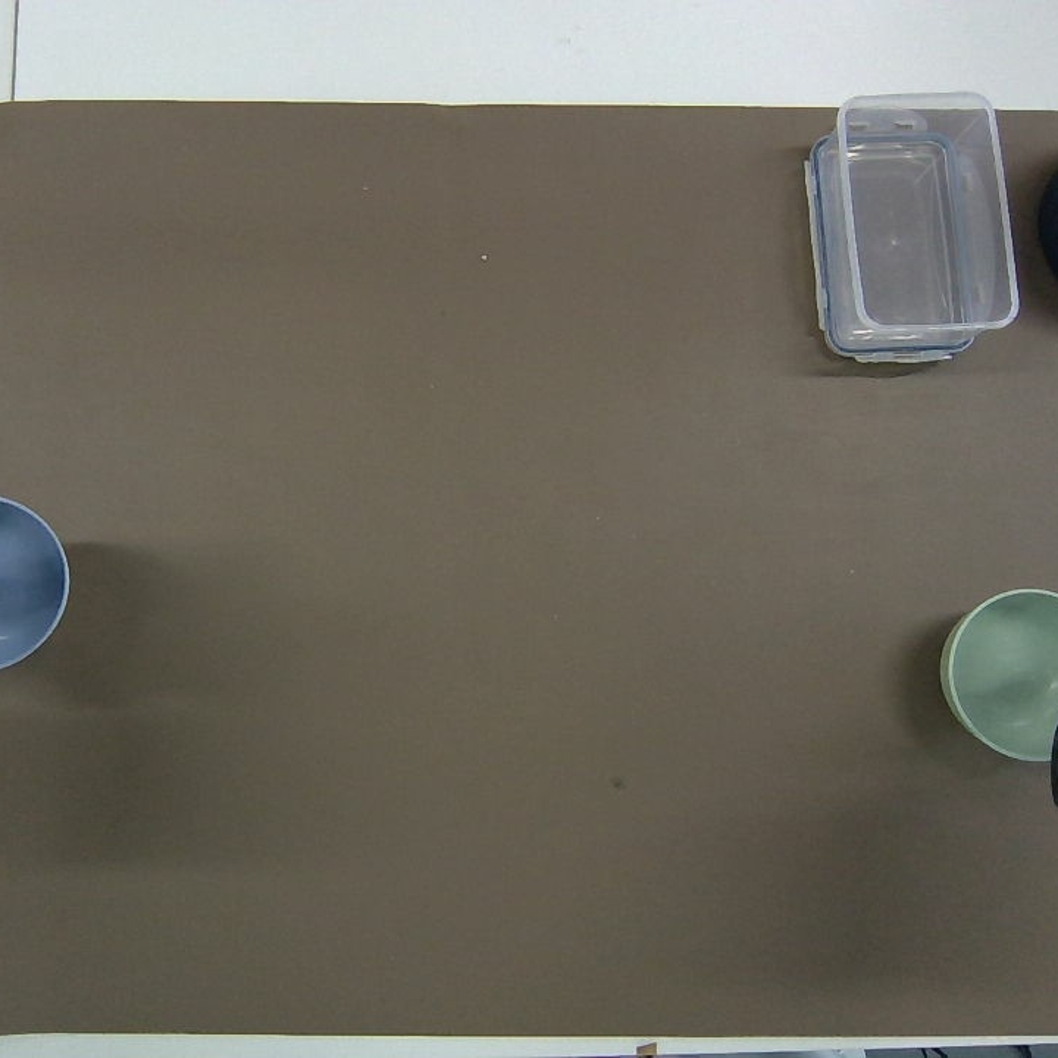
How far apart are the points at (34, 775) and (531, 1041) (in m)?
0.461
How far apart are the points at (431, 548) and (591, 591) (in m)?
0.140
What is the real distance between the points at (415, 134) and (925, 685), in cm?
64.7
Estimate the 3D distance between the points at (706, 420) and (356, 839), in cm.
46.4
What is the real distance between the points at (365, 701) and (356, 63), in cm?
56.8
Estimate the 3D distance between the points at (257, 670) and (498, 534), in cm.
23.4
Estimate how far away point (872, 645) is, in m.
0.845
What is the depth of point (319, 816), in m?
0.835
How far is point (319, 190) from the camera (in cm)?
89.2
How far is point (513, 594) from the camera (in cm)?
84.9
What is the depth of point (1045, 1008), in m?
0.813
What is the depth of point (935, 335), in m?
0.870
